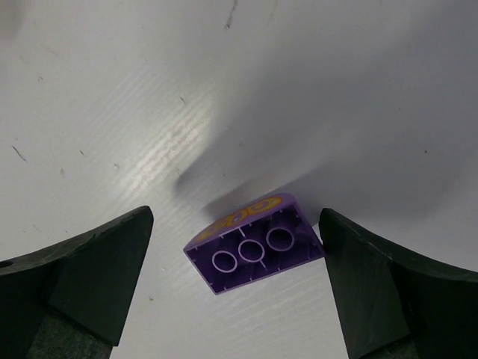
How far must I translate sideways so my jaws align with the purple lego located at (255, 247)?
Right by 0.010 m
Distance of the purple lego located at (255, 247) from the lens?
0.136 m
